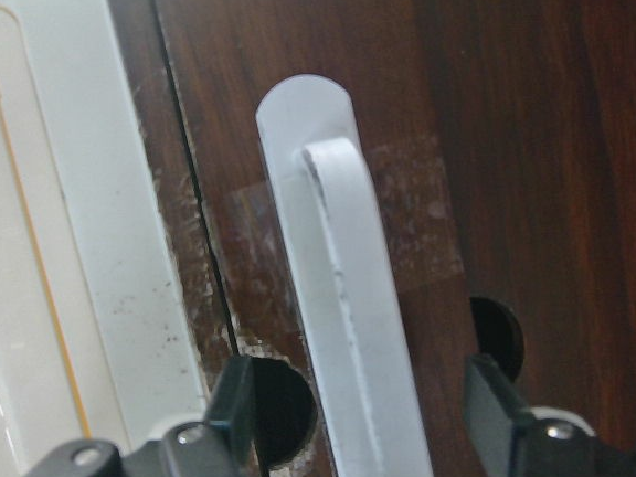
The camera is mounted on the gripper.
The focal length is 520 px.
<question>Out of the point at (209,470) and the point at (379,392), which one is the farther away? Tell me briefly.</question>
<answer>The point at (379,392) is further.</answer>
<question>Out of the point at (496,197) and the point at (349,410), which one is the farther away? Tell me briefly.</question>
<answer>The point at (496,197) is further.</answer>
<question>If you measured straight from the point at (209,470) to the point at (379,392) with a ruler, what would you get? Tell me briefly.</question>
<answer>About 0.058 m.</answer>
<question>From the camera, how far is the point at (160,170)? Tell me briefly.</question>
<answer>The depth is 0.161 m.</answer>
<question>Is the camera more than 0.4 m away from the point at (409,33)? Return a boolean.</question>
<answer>False</answer>
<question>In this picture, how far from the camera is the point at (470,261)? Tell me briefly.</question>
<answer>Somewhere near 0.182 m.</answer>
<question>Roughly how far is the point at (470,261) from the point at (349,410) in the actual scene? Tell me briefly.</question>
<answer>About 0.067 m apart.</answer>
